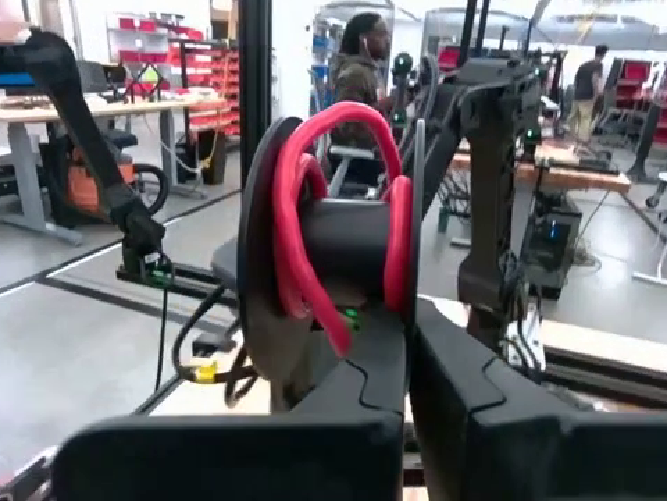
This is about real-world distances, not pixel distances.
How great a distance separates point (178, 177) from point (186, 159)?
0.18m

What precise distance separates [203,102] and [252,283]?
12.577 ft

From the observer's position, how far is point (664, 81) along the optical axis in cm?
456.6

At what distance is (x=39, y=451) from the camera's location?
1438 mm

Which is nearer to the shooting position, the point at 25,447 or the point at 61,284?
the point at 25,447

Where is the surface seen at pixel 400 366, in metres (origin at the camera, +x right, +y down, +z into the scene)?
(0.011, 0.018, 0.071)

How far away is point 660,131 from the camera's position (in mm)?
4925

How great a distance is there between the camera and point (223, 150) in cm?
404.5

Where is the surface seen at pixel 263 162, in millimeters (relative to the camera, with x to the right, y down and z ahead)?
(-17, -22, 111)

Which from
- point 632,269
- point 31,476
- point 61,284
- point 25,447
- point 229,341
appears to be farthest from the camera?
point 632,269

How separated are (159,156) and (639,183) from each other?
508.1 cm

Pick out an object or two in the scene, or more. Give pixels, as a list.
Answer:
- looped red cord (286, 210)

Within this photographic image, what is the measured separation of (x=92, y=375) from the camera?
176.6cm

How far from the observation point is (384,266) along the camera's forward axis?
11.5cm

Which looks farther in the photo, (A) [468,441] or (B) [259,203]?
(B) [259,203]

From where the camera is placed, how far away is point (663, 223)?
3556 millimetres

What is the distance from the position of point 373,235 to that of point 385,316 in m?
0.03

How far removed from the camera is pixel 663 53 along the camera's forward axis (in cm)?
455.8
